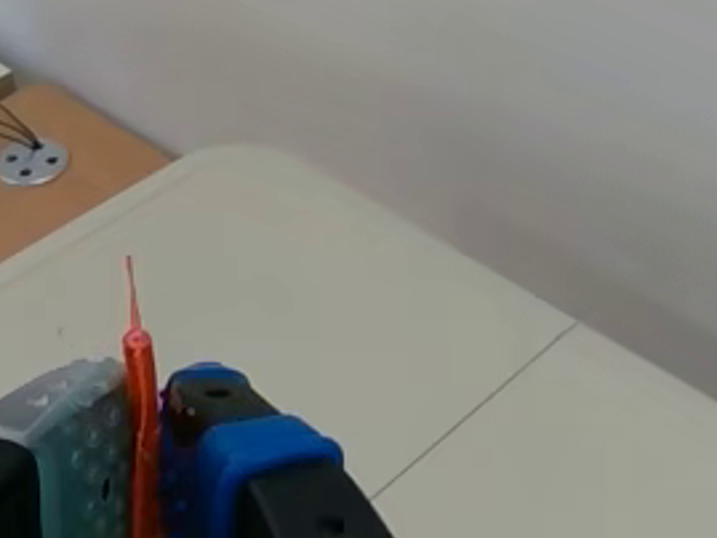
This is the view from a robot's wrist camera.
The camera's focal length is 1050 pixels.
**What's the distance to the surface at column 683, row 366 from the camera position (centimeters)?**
74.4 centimeters

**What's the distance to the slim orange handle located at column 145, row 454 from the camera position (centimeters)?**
12.2 centimeters

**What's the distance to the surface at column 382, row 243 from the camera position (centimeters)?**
62.9 centimeters

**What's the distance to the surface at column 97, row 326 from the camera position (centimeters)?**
57.6 centimeters

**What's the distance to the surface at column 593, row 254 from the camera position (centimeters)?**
74.9 centimeters

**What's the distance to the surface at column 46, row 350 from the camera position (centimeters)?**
56.1 centimeters

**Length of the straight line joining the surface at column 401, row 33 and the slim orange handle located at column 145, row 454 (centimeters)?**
67.6 centimeters

